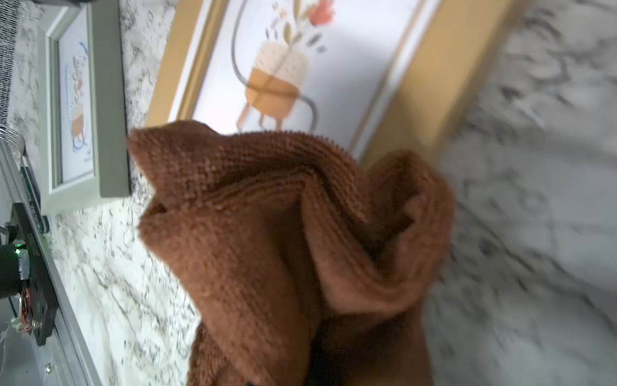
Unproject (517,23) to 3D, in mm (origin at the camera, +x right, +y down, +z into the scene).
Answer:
(58, -45, 83)

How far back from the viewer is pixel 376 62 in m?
0.10

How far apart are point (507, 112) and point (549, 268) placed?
0.04m

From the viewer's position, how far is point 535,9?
3.17 inches

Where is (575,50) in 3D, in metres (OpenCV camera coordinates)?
(0.069, -0.035, 0.077)

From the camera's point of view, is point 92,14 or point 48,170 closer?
point 92,14

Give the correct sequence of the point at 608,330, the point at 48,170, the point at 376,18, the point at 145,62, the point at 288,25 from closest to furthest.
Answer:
the point at 608,330, the point at 376,18, the point at 288,25, the point at 145,62, the point at 48,170

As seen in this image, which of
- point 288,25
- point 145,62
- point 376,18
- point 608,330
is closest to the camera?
point 608,330

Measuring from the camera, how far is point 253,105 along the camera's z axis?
13.2 centimetres

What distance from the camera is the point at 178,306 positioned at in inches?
6.95

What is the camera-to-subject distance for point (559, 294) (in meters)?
0.08

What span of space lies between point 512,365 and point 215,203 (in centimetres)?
9.3

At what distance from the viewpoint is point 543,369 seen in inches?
3.30

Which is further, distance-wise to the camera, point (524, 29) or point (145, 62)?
point (145, 62)

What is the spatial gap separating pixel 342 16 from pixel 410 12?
25mm

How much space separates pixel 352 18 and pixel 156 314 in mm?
201

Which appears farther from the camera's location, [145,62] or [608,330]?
[145,62]

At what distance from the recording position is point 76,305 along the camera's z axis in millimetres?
271

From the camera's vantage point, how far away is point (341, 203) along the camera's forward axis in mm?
77

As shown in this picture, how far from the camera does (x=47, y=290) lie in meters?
0.31

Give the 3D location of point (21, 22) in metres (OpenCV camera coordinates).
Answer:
(-0.451, -0.249, 0.409)

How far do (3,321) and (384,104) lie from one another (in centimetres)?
66.2

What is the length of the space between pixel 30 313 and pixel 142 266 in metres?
0.28
